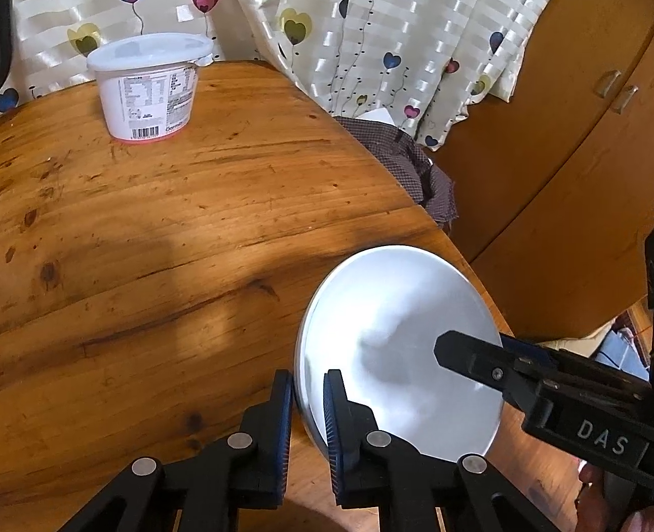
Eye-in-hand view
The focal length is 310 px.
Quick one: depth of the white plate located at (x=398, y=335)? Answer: 17.3 cm
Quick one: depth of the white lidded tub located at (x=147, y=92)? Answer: 19.6 cm
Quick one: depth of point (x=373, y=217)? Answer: 26.7 cm
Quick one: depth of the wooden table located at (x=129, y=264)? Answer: 16.9 cm
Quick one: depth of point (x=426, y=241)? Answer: 27.3 cm
